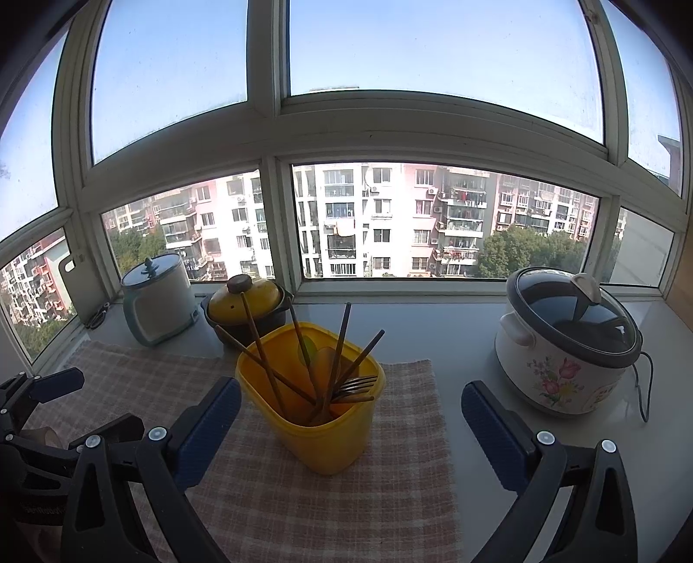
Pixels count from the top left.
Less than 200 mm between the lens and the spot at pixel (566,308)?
no
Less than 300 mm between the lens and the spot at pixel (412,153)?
no
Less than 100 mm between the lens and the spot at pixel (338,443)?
no
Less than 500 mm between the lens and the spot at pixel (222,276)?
no
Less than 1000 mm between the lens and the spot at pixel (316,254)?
yes
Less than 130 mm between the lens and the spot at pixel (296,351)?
no
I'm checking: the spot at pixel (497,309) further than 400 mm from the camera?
yes
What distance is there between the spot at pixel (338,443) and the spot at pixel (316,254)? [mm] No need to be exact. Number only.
471
